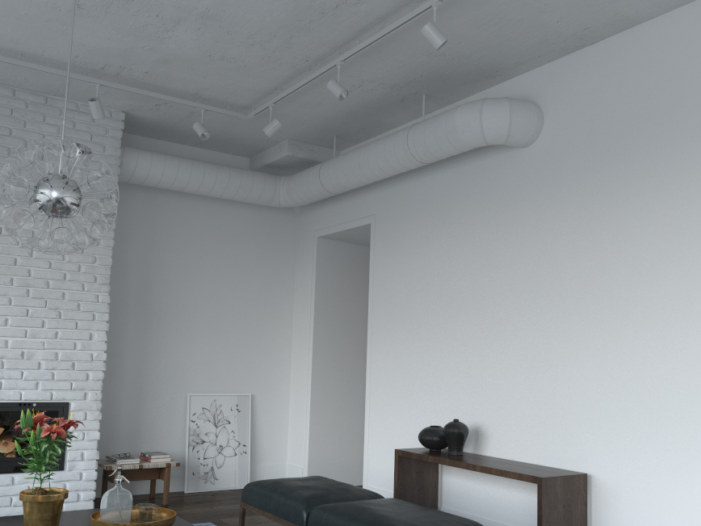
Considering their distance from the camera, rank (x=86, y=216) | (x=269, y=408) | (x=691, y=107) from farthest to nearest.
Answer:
(x=269, y=408) → (x=691, y=107) → (x=86, y=216)

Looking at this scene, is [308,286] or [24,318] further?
[308,286]

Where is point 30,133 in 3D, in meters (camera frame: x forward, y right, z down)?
(5.59, -2.46, -0.99)

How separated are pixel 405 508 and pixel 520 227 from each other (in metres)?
2.08

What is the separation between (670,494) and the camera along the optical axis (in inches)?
145

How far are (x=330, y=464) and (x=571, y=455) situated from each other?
3211 millimetres

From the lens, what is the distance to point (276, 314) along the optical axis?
23.8 ft

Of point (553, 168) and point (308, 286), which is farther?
point (308, 286)

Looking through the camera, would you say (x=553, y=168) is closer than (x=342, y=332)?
Yes

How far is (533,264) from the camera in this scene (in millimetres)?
4665

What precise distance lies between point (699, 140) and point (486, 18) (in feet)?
4.52

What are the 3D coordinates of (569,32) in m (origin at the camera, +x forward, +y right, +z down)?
(4.31, 1.32, -1.39)

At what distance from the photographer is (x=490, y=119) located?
4668 mm

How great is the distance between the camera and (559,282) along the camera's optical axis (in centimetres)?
447

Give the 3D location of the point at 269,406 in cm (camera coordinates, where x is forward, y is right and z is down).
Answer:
(710, -80, 142)

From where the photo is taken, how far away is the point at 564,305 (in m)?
4.41

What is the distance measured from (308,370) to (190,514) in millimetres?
1882

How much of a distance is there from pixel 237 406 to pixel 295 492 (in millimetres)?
2875

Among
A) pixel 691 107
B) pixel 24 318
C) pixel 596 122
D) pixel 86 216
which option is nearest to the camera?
pixel 86 216

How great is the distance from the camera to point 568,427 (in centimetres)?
429

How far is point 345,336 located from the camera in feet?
23.6

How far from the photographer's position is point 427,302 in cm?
555

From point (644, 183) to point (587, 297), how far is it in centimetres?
74
